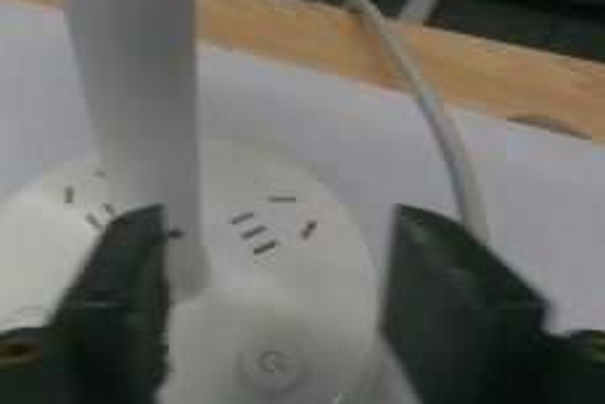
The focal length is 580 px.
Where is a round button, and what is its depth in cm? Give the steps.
Location: (270, 360)
Endpoints: (239, 364), (305, 364)
Apparent size = 305 - 239 = 66 px
Real size ≈ 1.6 cm
Distance = focal length × real size / apparent size = 580 × 1.6 / 66 = 14.1 cm
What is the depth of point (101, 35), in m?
0.09
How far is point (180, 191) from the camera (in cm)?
11.6
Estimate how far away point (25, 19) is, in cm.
30.0
